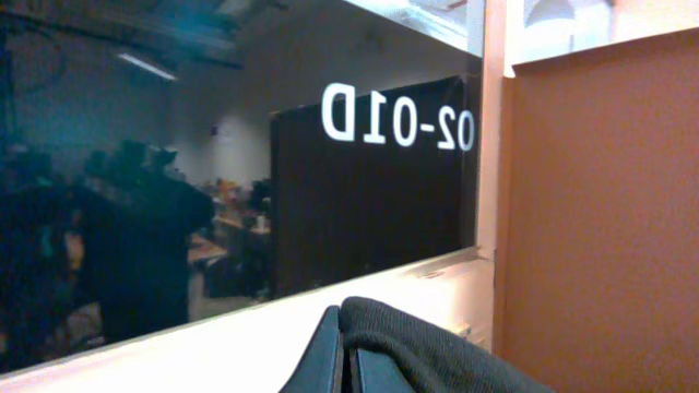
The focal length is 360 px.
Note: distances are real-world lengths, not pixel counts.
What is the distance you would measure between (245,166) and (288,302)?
186 mm

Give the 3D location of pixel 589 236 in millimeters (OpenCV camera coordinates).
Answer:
(454, 74, 669)

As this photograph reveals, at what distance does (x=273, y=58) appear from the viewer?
45.3 centimetres

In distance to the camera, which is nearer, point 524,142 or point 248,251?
point 248,251

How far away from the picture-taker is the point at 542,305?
74.4 centimetres

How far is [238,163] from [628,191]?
0.656 metres

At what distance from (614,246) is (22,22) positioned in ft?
2.836

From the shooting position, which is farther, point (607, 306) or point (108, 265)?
point (607, 306)

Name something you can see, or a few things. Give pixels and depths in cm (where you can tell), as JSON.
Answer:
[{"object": "brown panel", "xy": [601, 218], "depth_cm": 65.4}, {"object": "dark window", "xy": [164, 197]}, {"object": "pale sill", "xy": [218, 338], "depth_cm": 40.0}]

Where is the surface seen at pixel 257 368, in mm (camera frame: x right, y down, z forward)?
(-114, 208, 428)

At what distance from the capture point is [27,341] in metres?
0.314

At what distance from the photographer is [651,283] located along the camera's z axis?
0.596 meters

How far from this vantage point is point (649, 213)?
597 mm

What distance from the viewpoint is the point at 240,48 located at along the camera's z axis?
1.395 ft

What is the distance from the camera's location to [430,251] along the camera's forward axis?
0.693 meters

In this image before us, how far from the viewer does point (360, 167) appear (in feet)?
1.843

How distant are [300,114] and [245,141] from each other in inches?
3.56

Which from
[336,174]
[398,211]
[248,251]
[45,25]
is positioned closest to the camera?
[45,25]
